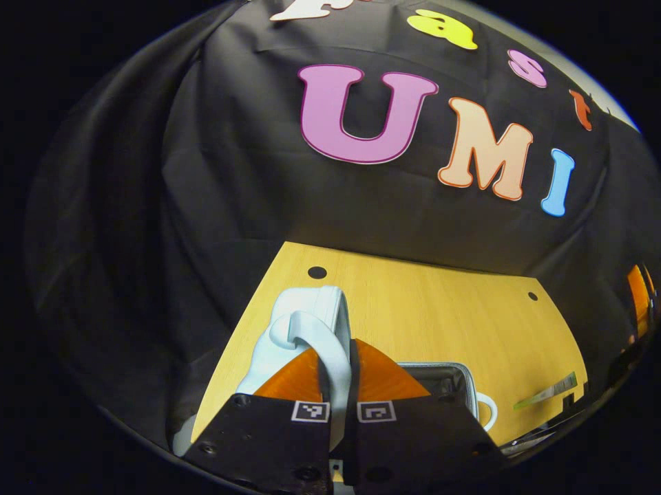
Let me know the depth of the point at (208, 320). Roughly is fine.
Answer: 79 cm.
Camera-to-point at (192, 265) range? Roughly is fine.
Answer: 70 cm.
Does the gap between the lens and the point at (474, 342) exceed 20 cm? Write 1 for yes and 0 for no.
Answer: 1
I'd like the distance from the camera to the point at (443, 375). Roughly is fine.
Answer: 30 cm.
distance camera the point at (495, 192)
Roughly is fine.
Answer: 50 cm.
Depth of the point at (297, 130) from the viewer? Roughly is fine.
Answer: 47 cm.
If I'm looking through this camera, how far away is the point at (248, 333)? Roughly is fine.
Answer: 42 cm.
